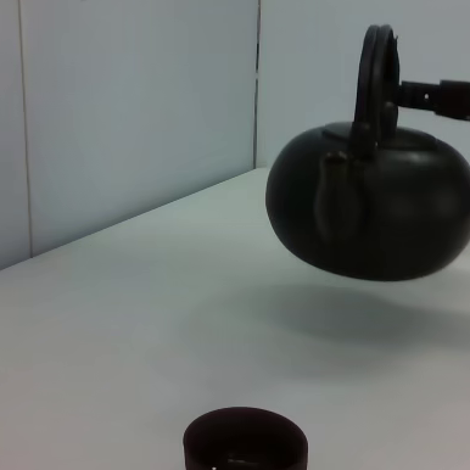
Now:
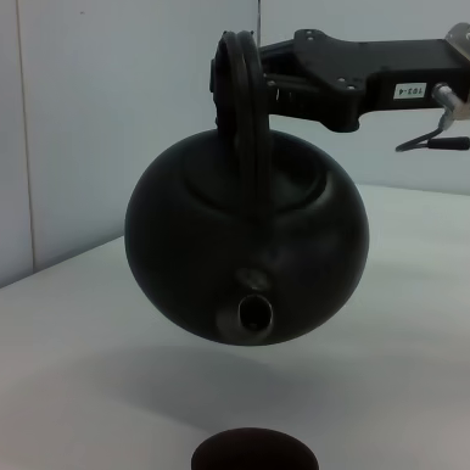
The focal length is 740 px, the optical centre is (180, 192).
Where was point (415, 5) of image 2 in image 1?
[417, 8]
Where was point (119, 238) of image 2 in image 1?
[116, 227]
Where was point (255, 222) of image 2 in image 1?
moved
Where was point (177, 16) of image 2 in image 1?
[180, 10]
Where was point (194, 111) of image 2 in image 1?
[194, 105]
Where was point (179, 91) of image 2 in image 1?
[180, 85]
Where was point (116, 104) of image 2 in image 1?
[117, 94]
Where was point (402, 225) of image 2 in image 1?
hidden
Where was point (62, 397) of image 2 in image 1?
[54, 378]
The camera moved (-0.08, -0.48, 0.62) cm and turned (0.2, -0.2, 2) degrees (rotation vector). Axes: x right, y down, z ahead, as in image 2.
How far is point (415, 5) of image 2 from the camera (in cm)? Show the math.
Match in image 1: (417, 8)
Lens distortion: small
With the camera's turn undone = (417, 8) rotated by (-0.2, 0.2, -2) degrees = (413, 2)
Disparity in y = 2 − 5 = -3 px, too small to triangulate
Depth ≈ 82.6 cm
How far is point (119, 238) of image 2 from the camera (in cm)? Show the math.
Match in image 1: (116, 227)
Lens distortion: small
With the camera's turn undone = (116, 227) rotated by (-0.2, 0.2, -2) degrees = (120, 232)
Disparity in y = 232 − 238 = -6 px, too small to triangulate
Depth ≈ 72.1 cm
